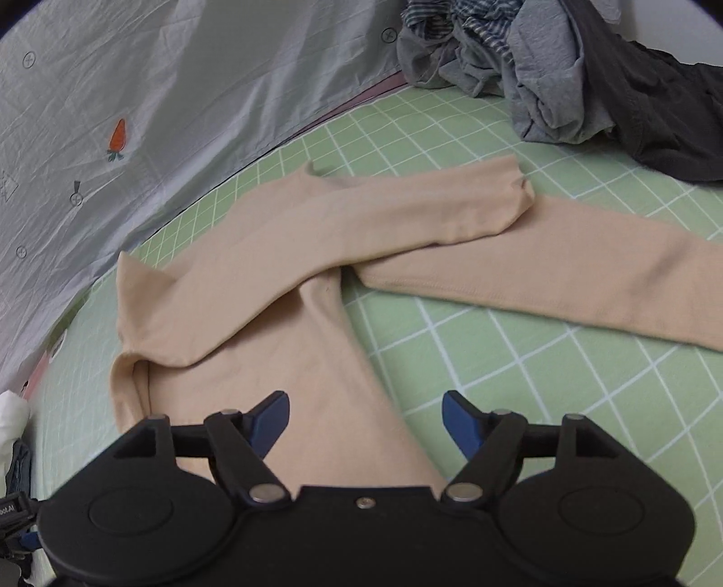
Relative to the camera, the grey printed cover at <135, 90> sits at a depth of 0.313 m.
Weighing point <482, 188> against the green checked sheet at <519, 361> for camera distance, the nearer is the green checked sheet at <519, 361>.
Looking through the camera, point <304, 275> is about 0.247 m away.
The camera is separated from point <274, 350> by 0.251 m.
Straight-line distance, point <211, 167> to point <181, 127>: 0.086 m.
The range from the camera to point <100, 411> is 0.317 m.
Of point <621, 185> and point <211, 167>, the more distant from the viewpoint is point <211, 167>.
